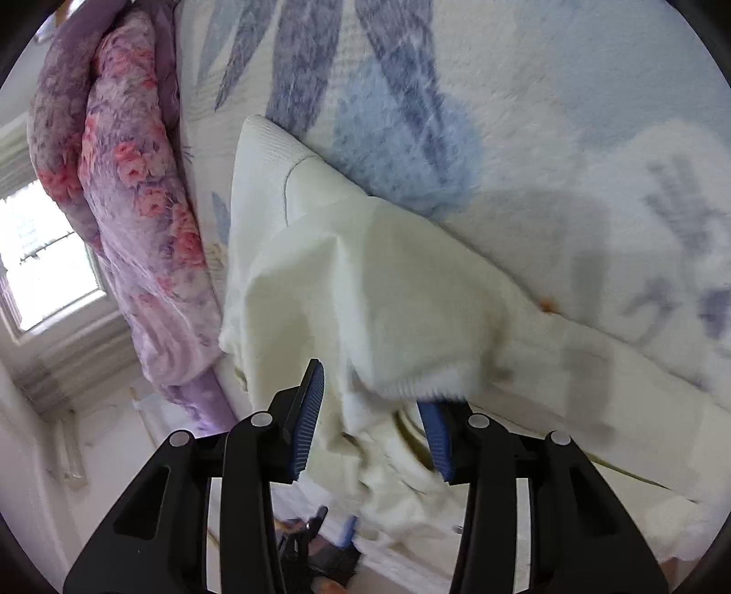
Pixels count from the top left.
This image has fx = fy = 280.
- range to point column 186, row 312: 0.40 m
- which farther point column 191, row 412 or point column 301, row 78: Point column 191, row 412
- range offset point column 546, row 215 behind point column 299, row 435: 0.02 m
